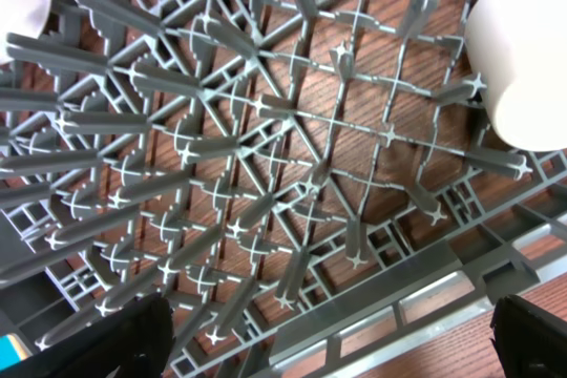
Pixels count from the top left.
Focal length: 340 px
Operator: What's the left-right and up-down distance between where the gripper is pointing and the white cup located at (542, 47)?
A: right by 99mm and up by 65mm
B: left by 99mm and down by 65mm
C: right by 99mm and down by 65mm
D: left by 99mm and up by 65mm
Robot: A
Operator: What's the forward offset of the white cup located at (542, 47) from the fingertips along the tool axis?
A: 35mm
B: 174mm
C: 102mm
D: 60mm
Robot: C
